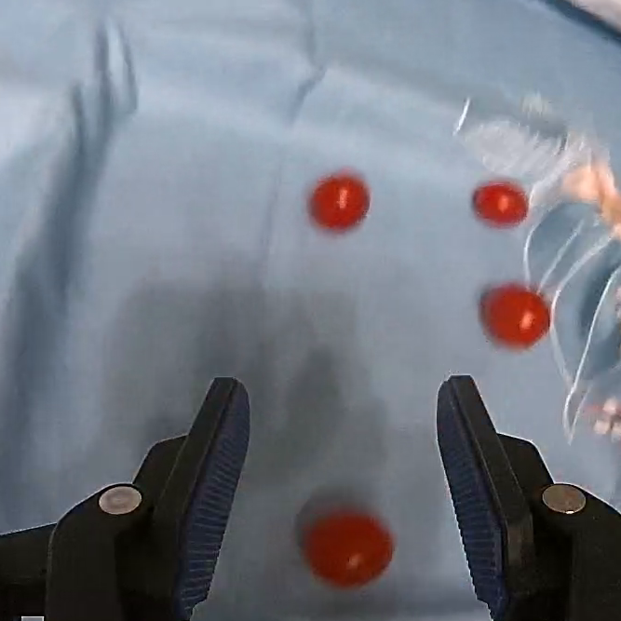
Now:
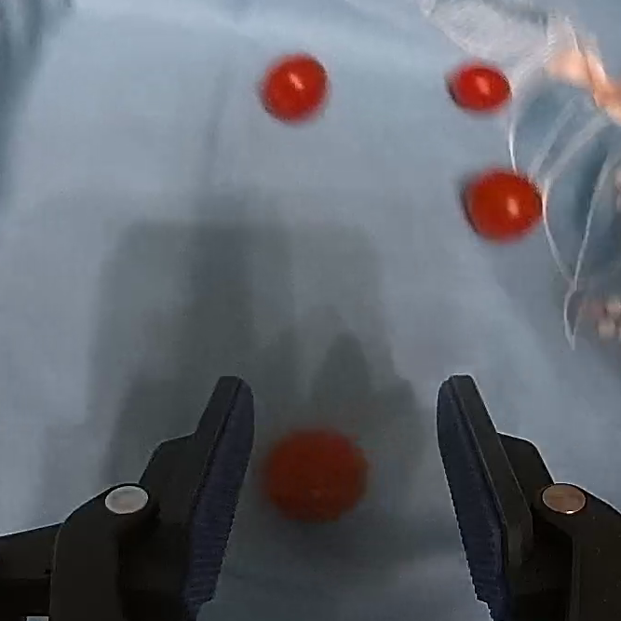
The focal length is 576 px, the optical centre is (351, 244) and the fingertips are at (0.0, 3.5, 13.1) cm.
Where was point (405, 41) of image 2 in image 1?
[437, 159]
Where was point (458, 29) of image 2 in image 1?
[484, 148]
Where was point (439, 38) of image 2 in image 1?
[467, 157]
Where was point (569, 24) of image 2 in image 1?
[584, 140]
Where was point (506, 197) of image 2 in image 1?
[521, 312]
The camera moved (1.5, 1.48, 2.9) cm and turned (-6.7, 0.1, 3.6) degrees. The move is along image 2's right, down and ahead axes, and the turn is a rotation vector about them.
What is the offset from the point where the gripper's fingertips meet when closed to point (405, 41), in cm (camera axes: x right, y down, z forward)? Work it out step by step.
Match in image 1: (437, 159)
Lens distortion: too large to triangulate
Estimated depth ≈ 27.2 cm
Right of the camera ≈ 2.7 cm
Down from the camera ≈ -10.1 cm
From the fingertips = (right, down, depth) - fingertips = (2.7, -10.1, 27.2) - (0.0, 3.5, 13.1) = (2.7, -13.6, 14.1) cm
Would the fingertips close on that exact spot? no
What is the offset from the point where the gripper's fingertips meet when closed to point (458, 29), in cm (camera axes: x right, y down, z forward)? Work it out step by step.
Match in image 1: (484, 148)
Lens distortion: too large to triangulate
Estimated depth ≈ 27.8 cm
Right of the camera ≈ 5.5 cm
Down from the camera ≈ -11.1 cm
From the fingertips = (right, down, depth) - fingertips = (5.5, -11.1, 27.8) - (0.0, 3.5, 13.1) = (5.5, -14.6, 14.7) cm
Would the fingertips close on that exact spot? no
